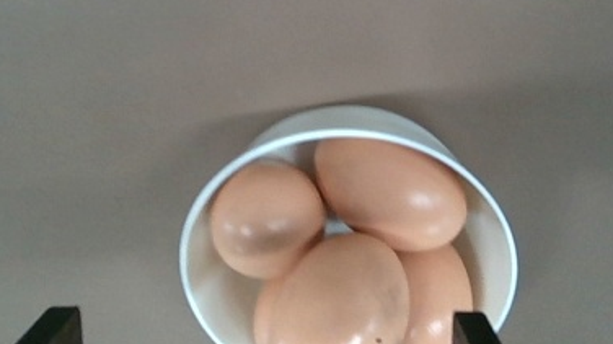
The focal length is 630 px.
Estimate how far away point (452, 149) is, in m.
0.255
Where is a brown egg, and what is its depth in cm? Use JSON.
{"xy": [395, 194], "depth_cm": 21.8}
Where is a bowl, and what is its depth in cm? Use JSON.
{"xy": [220, 295], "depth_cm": 24.7}
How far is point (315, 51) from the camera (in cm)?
24.2
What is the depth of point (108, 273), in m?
0.291
